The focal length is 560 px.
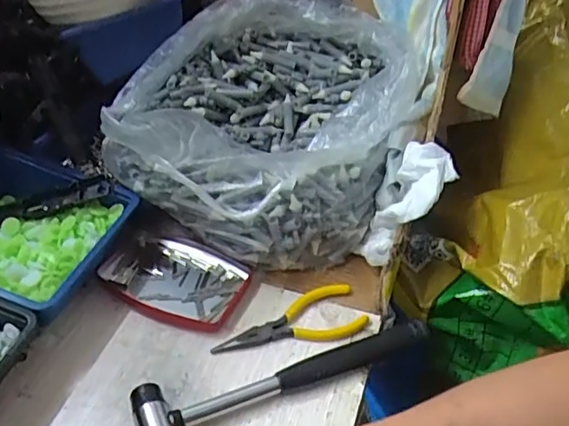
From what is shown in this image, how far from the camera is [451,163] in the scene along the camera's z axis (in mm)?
487

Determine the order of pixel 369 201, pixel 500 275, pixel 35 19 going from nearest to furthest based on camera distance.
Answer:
pixel 500 275, pixel 369 201, pixel 35 19

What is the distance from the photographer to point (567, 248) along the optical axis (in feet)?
1.41

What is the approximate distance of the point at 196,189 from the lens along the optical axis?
0.45 metres

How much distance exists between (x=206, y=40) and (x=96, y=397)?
0.38 metres

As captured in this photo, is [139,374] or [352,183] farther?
[352,183]

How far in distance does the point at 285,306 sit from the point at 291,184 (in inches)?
4.17

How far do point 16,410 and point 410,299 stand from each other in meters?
0.35

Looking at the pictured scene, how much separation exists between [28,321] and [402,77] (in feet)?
1.18

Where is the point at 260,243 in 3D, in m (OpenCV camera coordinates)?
(-0.020, 0.026, 0.474)

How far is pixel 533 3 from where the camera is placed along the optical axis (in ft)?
2.03

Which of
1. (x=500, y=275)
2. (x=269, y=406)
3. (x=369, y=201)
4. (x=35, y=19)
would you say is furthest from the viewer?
(x=35, y=19)

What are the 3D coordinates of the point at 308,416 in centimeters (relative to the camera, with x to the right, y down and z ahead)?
(1.7, 14.7, 40.2)

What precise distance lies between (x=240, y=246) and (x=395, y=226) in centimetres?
13.9

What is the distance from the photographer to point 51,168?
0.51 m

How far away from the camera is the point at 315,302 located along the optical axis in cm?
47.6

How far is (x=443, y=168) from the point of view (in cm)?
48.2

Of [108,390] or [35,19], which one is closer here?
[108,390]

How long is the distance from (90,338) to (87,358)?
0.71 inches

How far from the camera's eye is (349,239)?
50.6 cm

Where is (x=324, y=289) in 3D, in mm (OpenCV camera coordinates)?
(35, 66, 479)

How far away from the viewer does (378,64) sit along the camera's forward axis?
57.4cm

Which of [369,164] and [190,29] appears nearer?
[369,164]
